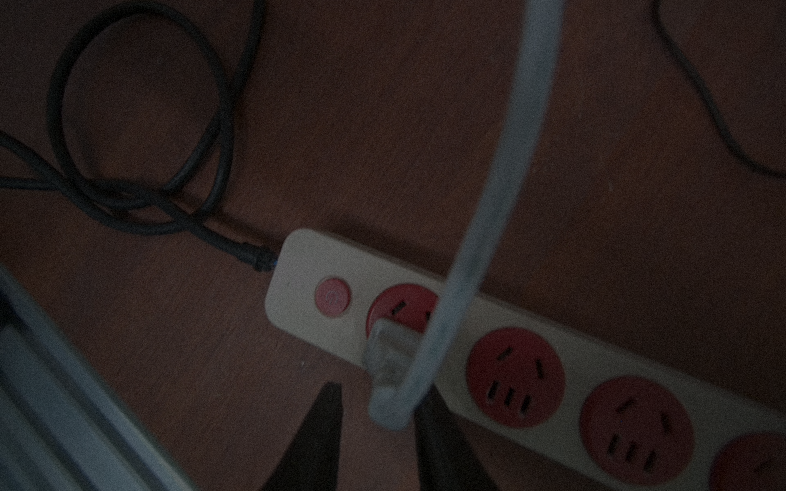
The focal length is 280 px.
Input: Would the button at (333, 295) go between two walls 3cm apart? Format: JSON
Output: {"answer": true}
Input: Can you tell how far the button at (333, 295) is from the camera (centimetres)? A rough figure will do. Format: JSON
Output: {"answer_cm": 12}
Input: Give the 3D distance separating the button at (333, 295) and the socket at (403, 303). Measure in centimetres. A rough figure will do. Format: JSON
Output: {"answer_cm": 3}
